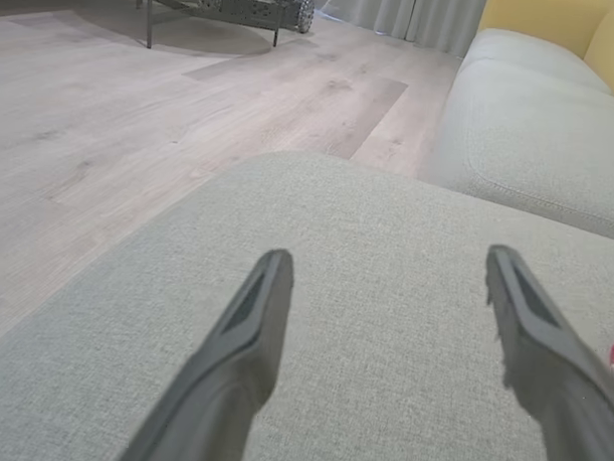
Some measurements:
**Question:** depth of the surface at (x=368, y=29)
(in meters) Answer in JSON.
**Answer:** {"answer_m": 3.79}

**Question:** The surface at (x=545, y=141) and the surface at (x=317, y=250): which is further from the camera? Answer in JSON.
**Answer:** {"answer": "surface at (x=545, y=141)"}

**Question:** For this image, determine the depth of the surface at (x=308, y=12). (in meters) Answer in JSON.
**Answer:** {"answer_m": 3.08}

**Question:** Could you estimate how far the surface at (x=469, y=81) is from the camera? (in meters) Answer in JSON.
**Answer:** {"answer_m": 1.29}

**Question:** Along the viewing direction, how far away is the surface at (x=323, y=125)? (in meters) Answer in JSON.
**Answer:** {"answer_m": 1.72}

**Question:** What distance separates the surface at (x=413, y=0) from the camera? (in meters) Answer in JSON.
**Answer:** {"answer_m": 3.60}

